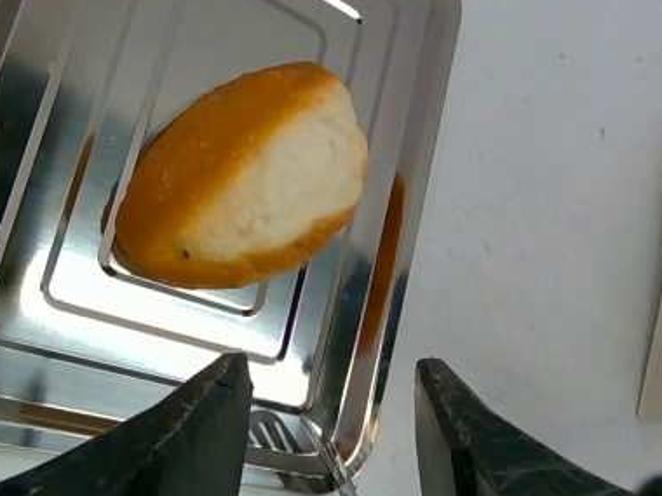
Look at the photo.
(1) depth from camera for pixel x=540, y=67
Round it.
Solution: I'd estimate 52 centimetres.
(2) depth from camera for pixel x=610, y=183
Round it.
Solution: I'd estimate 55 centimetres.
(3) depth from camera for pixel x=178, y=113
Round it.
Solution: I'd estimate 37 centimetres.
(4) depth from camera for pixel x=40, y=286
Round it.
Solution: I'd estimate 32 centimetres.
